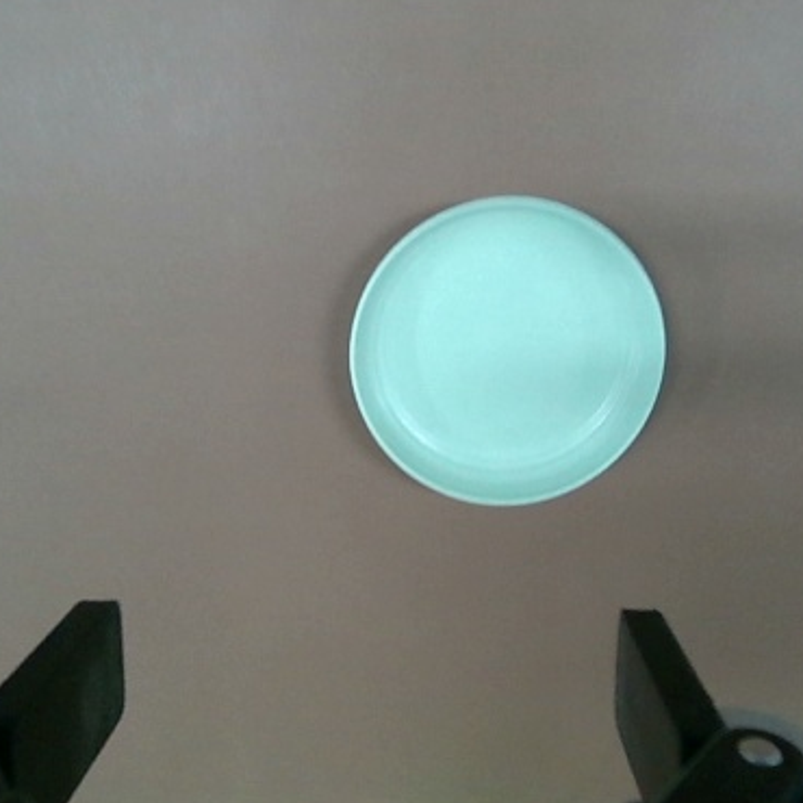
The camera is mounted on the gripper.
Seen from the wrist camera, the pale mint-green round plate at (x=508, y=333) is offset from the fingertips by 6.4 centimetres right.
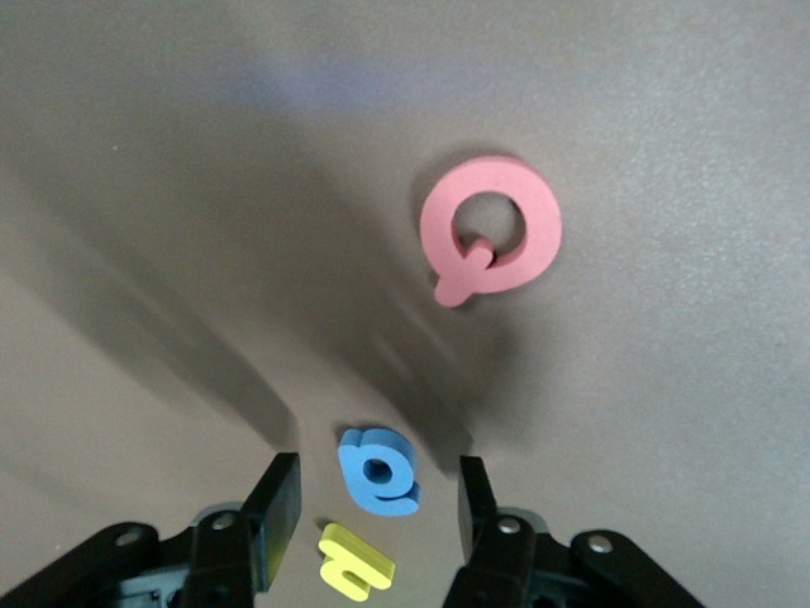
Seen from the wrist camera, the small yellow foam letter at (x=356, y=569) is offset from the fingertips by 1.0 centimetres left.
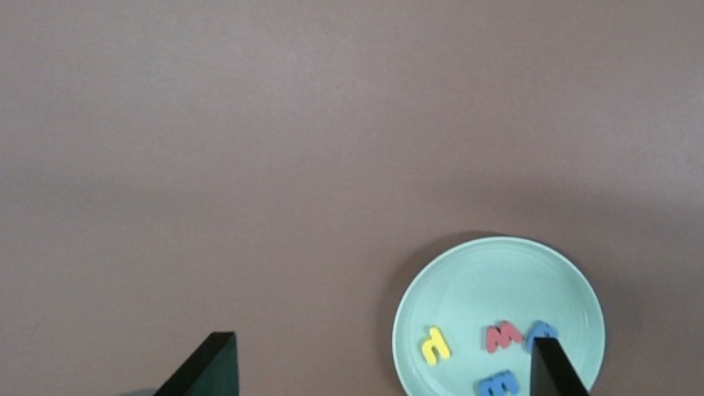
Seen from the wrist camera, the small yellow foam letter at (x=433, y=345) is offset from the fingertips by 2.6 centimetres right.
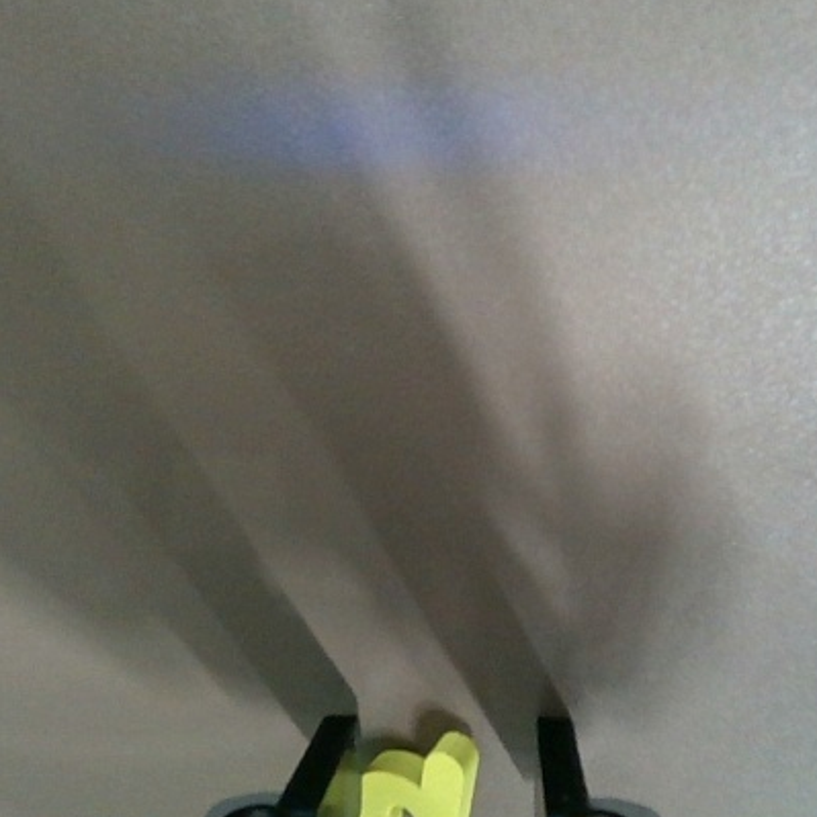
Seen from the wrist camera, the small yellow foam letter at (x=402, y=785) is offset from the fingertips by 0.8 centimetres left.
